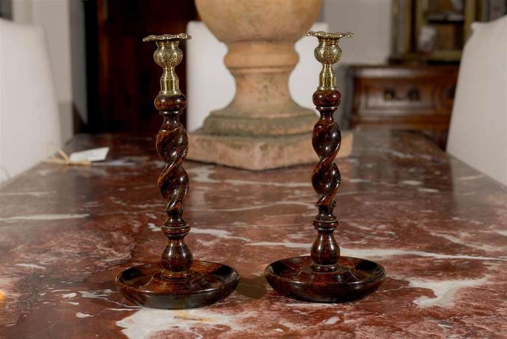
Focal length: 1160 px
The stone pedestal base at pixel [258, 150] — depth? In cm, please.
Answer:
219.9 centimetres
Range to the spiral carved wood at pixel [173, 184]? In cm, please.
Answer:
122.3 centimetres
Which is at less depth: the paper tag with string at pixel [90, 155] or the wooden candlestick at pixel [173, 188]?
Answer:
the wooden candlestick
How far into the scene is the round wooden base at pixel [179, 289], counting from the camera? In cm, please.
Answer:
121.2 centimetres
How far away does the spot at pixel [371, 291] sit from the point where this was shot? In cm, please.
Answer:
124.0 centimetres
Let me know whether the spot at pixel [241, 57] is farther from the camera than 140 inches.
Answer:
no
